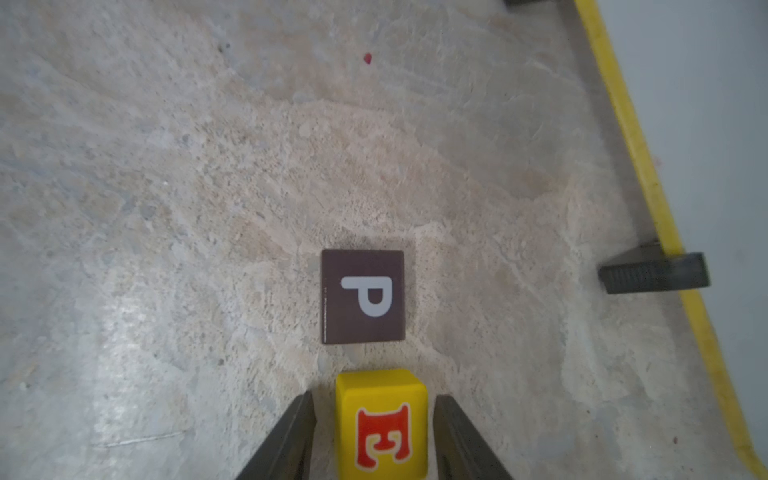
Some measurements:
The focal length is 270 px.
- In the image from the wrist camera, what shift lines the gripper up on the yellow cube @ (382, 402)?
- Right by 0.3 cm and up by 1.5 cm
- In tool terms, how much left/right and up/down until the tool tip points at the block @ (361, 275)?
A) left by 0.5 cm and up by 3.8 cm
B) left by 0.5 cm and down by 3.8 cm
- A
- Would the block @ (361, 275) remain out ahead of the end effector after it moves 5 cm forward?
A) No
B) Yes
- A
